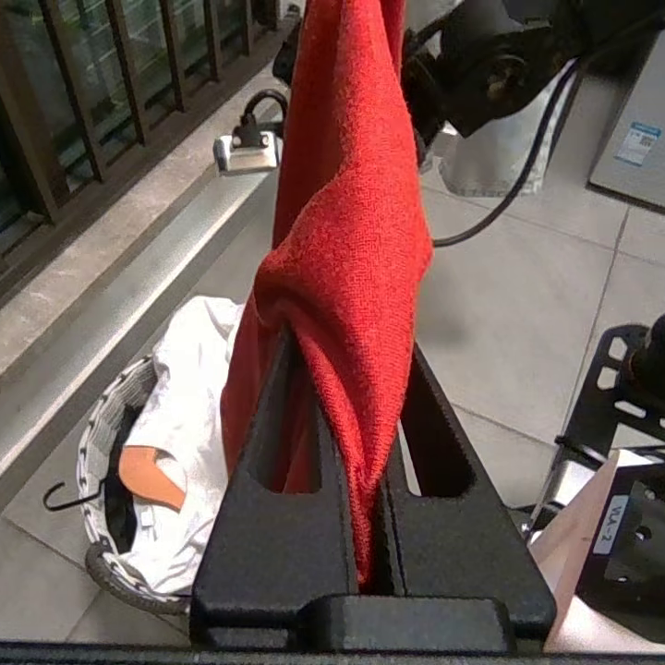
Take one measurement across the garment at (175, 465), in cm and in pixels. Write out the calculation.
Real span ≈ 39.9 cm
Edge pixels: (166, 593), (188, 300)
Span in pixels = √((188 − 166)² + (593 − 300)²) = 294 px
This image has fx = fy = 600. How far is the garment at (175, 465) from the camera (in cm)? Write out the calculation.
Distance = focal length × real span / span in pixels = 600 × 39.9 / 294 = 81.4 cm
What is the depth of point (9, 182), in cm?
100.0
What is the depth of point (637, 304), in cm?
138.1
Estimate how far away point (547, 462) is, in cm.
115.3
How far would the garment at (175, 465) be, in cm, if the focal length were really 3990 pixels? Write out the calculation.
Distance = focal length × real span / span in pixels = 3990 × 39.9 / 294 = 541.5 cm
